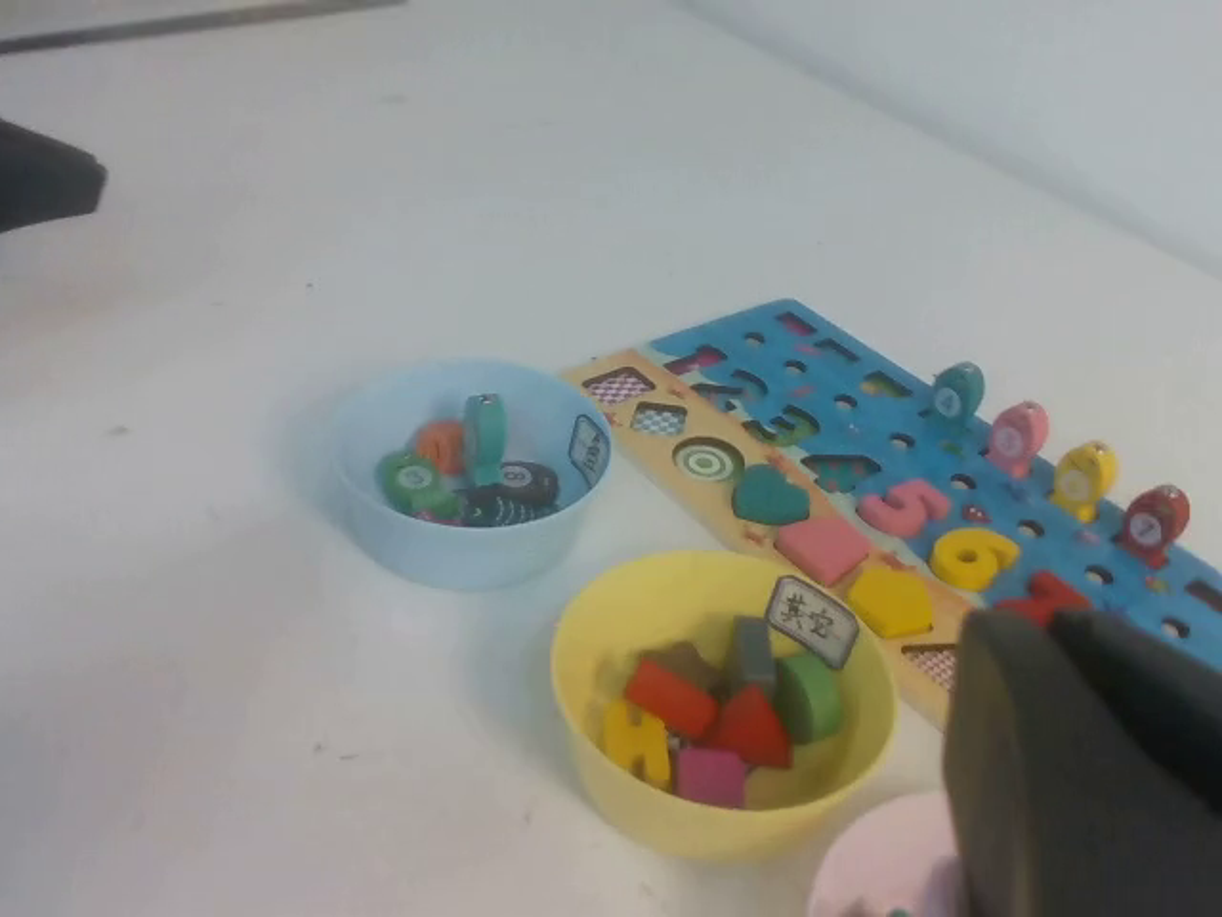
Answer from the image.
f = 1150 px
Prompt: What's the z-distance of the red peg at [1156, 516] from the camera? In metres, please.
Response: 0.522 m

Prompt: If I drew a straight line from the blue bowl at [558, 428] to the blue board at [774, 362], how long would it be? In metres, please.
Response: 0.167 m

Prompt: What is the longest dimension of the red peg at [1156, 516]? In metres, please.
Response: 0.035 m

